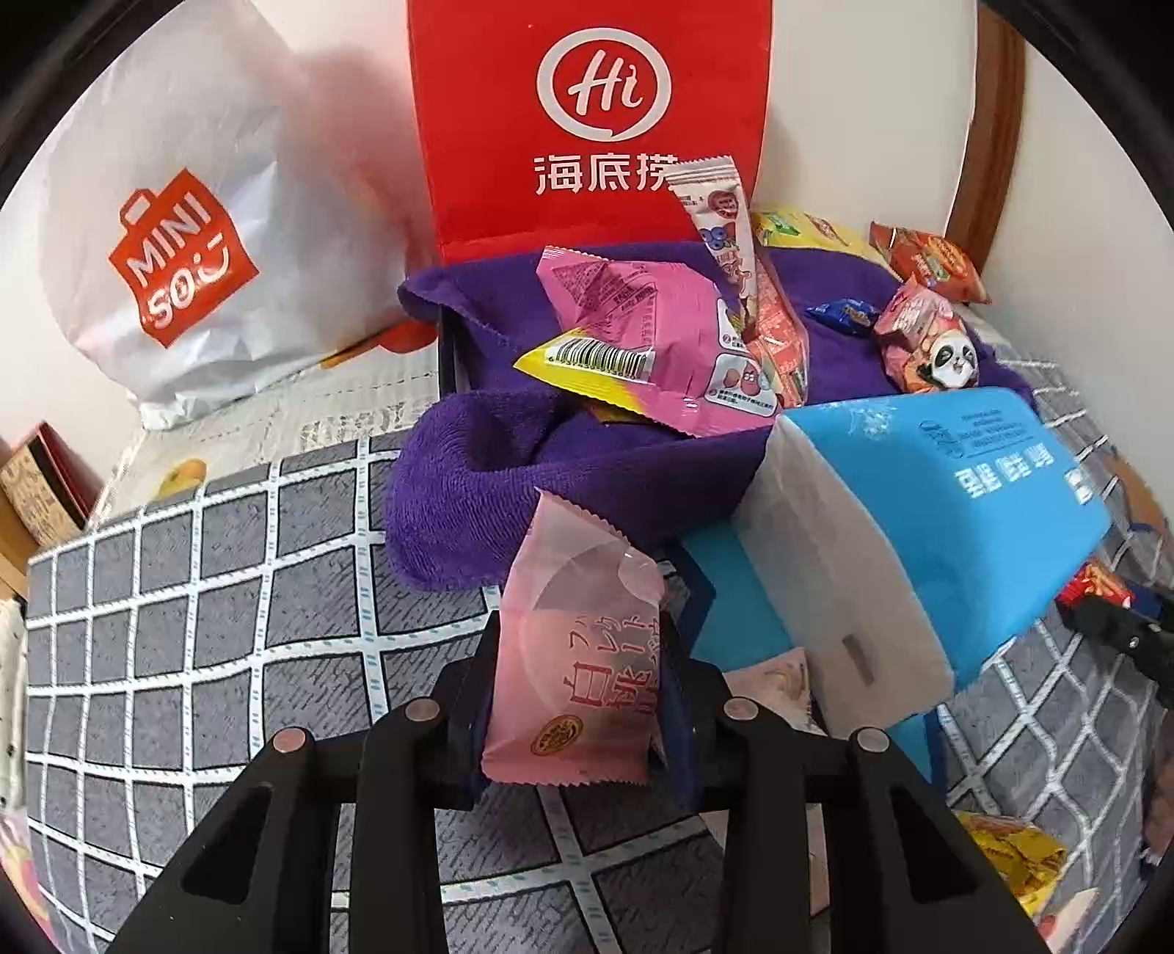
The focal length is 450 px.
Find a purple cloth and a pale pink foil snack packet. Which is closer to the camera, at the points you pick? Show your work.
Purple cloth: at (470, 472), depth ≈ 12.3 cm
Pale pink foil snack packet: at (577, 680), depth ≈ 9.1 cm
Depths: 9.1 < 12.3
Closer to the camera: pale pink foil snack packet
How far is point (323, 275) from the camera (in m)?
0.208
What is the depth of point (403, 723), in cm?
7.3
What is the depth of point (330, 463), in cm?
16.9
